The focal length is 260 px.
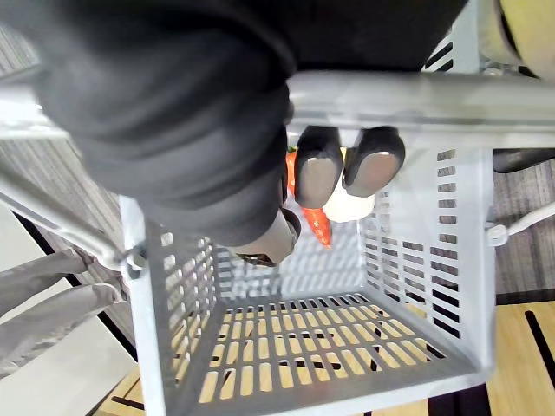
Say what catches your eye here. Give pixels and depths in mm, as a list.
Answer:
- orange vegetable (320, 227): 352 mm

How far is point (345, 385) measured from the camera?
8.96 inches

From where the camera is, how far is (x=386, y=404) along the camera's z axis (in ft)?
0.714

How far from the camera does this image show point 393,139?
0.085m

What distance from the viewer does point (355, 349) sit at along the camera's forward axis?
26.8 cm

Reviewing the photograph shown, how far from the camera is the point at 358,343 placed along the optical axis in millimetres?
272

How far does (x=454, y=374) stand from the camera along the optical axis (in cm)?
22.1

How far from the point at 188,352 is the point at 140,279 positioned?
0.362 feet

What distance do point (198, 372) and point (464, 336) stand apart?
24.8 centimetres

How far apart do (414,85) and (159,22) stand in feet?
0.219

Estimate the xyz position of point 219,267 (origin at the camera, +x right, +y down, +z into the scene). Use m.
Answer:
(-0.072, 0.070, 0.371)

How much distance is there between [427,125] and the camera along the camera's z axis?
8.4 centimetres

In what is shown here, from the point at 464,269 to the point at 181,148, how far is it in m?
0.264

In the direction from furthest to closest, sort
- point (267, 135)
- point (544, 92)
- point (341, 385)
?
1. point (341, 385)
2. point (544, 92)
3. point (267, 135)

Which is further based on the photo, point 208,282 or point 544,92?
point 208,282

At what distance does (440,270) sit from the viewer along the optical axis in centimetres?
25.6

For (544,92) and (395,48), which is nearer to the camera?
(395,48)

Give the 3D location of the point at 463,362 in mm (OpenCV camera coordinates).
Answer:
(172, 129, 232)
